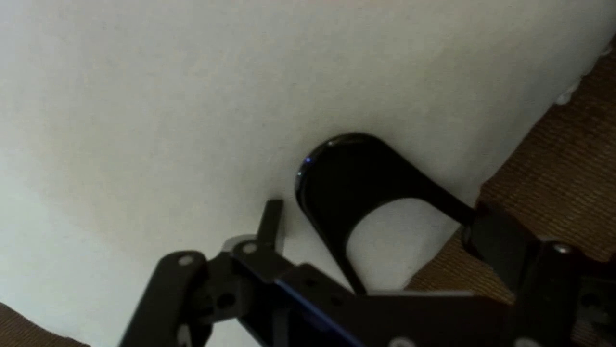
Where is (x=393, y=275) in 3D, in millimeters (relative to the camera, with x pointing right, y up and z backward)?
(41, -50, -177)

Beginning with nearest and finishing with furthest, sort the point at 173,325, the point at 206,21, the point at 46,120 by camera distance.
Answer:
the point at 173,325 → the point at 206,21 → the point at 46,120

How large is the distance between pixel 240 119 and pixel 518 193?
0.22m

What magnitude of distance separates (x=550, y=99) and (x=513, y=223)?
68mm

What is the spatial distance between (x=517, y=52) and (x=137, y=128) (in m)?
0.16

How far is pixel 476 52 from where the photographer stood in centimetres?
13.3

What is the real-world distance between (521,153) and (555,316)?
0.20 m

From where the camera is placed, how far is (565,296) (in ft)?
0.28

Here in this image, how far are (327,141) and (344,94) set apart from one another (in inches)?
0.78

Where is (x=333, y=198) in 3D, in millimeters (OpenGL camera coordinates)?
(10, -10, -151)

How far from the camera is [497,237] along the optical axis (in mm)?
140

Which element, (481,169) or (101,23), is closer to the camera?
(101,23)

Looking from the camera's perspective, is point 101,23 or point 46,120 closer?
point 101,23

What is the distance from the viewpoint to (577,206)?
0.25m

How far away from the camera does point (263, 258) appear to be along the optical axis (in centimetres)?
10.9

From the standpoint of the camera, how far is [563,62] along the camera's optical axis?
0.484 ft

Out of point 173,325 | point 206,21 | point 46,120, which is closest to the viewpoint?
point 173,325

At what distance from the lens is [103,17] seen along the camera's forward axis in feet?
0.44

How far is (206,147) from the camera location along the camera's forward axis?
0.15 metres

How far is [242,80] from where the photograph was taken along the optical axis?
0.441 feet

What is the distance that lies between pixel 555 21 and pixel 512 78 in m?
0.03

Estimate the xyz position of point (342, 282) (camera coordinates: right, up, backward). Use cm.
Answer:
(1.6, -5.4, -17.6)
